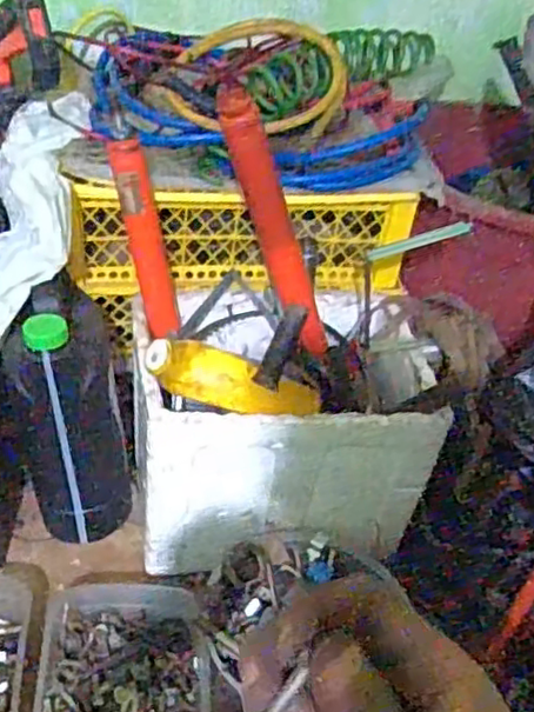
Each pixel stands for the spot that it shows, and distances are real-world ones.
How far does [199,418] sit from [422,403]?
242mm

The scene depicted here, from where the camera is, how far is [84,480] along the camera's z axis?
933mm

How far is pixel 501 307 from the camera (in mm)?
971

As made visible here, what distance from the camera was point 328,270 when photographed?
99.1cm

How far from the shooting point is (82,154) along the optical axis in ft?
2.982

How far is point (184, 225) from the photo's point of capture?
3.058 ft

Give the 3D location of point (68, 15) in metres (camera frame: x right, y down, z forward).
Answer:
(-0.261, -0.441, 1.057)

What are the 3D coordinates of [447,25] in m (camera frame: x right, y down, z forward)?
(0.248, -0.454, 1.150)

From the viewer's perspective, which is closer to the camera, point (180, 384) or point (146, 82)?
point (180, 384)

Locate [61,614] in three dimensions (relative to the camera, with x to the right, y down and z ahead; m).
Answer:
(-0.229, 0.288, 0.829)

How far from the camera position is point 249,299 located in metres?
0.956

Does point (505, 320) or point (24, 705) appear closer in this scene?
point (24, 705)

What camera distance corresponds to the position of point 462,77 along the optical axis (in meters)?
1.195

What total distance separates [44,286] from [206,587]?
37.3 cm

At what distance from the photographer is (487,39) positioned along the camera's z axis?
116.4 centimetres

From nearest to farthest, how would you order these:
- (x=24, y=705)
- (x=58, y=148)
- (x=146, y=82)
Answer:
(x=24, y=705) → (x=58, y=148) → (x=146, y=82)

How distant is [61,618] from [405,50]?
85.1 cm

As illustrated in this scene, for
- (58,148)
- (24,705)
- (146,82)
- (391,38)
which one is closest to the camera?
(24,705)

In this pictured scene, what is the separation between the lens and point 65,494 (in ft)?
3.016

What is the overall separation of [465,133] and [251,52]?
406 mm

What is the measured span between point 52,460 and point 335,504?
0.341m

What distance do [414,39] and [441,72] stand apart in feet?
0.185

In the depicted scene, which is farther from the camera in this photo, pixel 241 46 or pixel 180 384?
pixel 241 46
